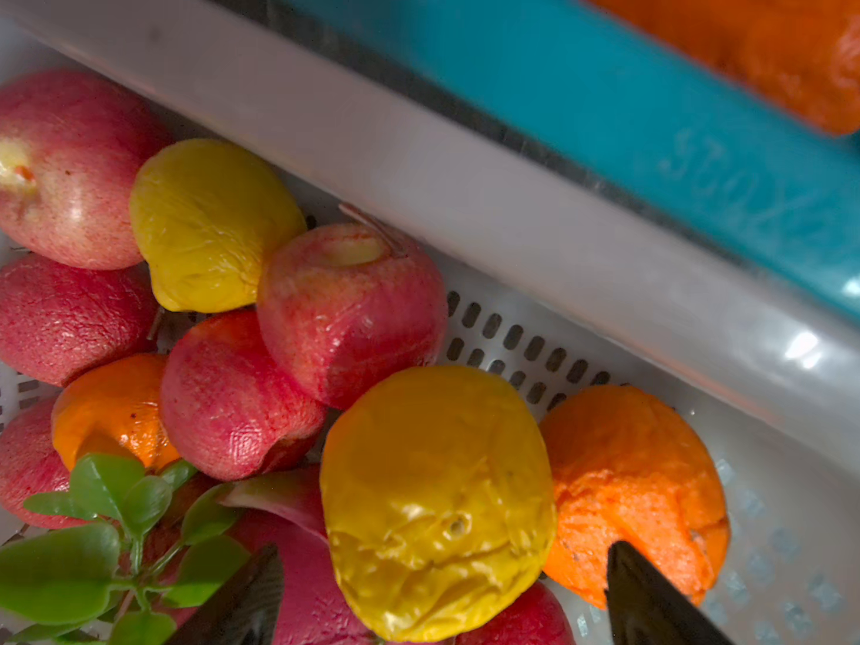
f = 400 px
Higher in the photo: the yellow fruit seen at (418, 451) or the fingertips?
the yellow fruit seen at (418, 451)
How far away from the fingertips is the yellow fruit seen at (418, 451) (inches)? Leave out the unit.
1.1
